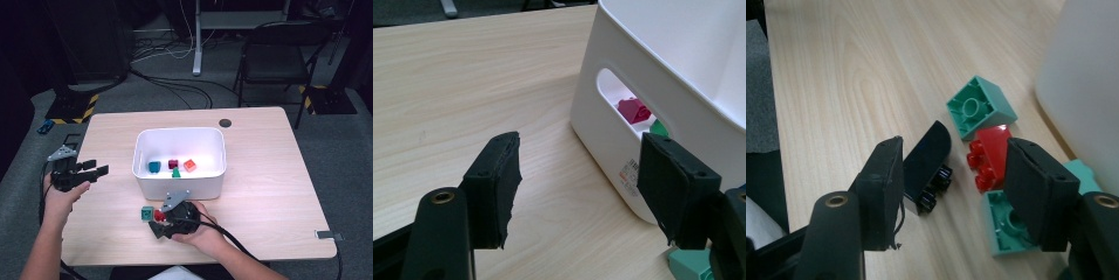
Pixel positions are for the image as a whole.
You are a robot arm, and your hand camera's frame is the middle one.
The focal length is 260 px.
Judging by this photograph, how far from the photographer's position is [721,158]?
150 millimetres

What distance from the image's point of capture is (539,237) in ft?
0.742

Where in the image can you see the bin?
(691,76)

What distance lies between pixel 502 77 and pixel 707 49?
286mm

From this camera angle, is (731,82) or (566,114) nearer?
(566,114)

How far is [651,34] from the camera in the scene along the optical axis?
0.962ft

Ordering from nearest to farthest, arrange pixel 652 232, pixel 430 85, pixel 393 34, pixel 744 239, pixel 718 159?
pixel 744 239 → pixel 718 159 → pixel 652 232 → pixel 430 85 → pixel 393 34

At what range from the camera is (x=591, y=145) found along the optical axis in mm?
268

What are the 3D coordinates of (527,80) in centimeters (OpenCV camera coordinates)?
(-4.3, -8.1, 34.9)

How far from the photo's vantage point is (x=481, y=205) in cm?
7.4

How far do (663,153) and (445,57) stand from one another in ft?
1.133

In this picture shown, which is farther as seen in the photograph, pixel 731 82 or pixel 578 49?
pixel 578 49

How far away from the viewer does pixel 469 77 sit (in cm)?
33.3

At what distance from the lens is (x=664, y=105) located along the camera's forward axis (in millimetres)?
168

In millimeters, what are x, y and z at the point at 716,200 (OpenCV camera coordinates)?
(44, 17, 72)

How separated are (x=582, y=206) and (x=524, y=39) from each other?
284 mm

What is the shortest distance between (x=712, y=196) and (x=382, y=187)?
25.7 centimetres

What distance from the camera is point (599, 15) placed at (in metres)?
0.198
